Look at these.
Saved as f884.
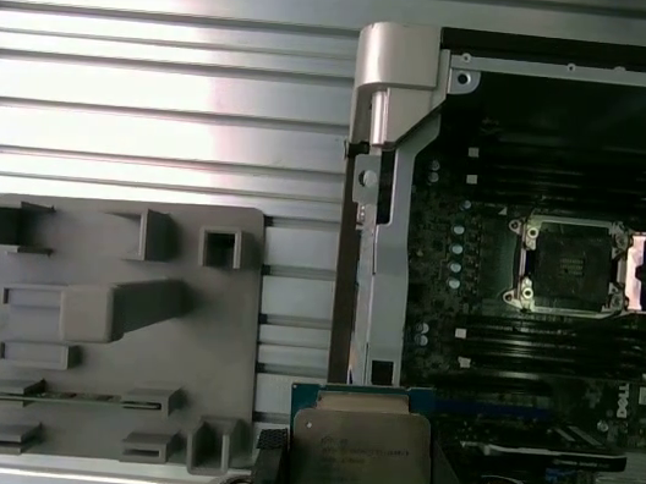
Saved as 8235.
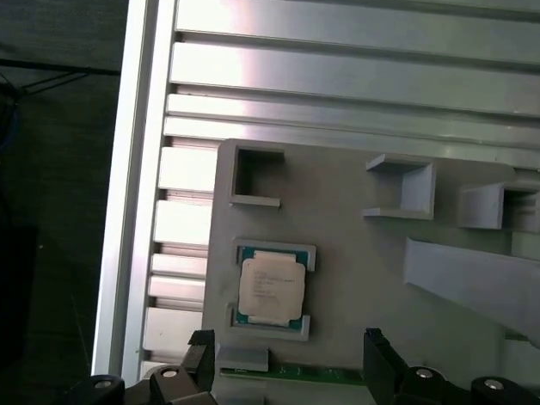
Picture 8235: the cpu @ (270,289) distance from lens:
9.1 inches
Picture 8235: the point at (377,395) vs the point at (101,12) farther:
The point at (101,12)
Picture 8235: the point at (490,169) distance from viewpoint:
9.7 inches
